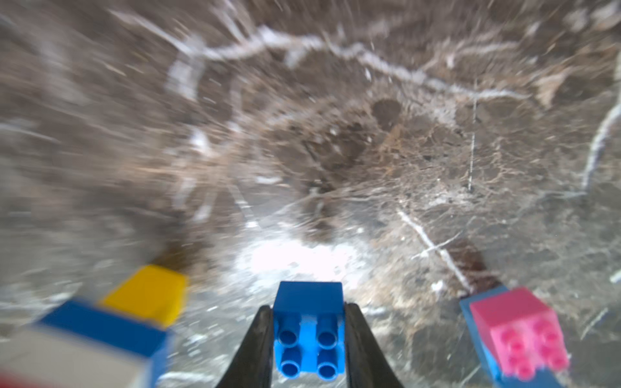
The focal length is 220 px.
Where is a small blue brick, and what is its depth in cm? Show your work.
Position in the image: (76, 317)
Opposite edges: (61, 304), (167, 362)
Apparent size = √((167 − 61)² + (362 − 304)²) = 121 px
True size ≈ 6.8 cm
Distance from the camera = focal length × true size ÷ apparent size = 220 × 6.8 ÷ 121 = 12.4 cm
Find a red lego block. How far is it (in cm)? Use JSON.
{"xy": [520, 333], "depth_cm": 11.3}
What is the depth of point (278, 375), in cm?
18.8
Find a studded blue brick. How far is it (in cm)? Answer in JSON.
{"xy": [309, 313], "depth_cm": 9.2}
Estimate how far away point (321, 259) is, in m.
0.153
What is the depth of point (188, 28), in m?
0.120
